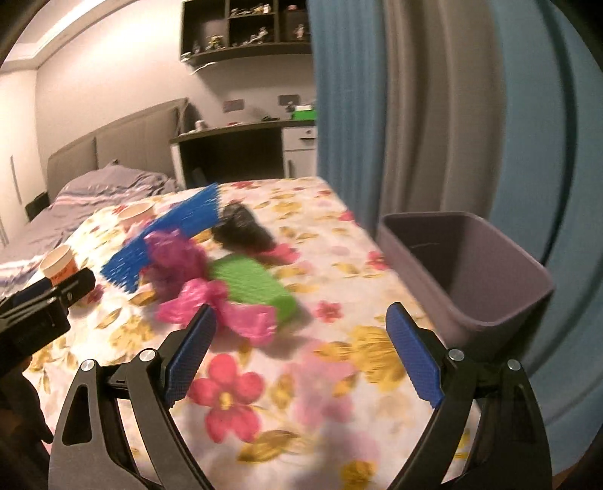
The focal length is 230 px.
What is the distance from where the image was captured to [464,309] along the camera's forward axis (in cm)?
38.0

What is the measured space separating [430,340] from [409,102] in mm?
486

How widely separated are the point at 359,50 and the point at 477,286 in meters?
0.736

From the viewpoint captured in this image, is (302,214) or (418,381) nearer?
(418,381)

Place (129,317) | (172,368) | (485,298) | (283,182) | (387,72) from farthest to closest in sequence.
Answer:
(283,182)
(387,72)
(485,298)
(129,317)
(172,368)

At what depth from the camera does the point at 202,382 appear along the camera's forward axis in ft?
0.543

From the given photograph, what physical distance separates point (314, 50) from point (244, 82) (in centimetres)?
74.8

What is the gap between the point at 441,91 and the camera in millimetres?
328

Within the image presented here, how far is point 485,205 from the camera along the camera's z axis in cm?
33.7

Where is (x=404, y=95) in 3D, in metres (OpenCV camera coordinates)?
(0.220, -0.317, 0.378)

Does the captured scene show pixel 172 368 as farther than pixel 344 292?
No

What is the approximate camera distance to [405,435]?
0.118m

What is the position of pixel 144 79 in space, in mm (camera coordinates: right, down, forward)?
(-1337, -1444, 1271)

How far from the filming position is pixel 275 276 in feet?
0.952

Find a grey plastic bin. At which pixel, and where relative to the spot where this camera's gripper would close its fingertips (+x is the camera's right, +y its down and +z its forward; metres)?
(471, 264), offset (0.328, -0.004, 0.230)

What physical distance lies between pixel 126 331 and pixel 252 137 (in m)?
1.499

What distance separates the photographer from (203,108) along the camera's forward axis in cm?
155.8

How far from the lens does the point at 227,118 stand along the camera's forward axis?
5.383ft
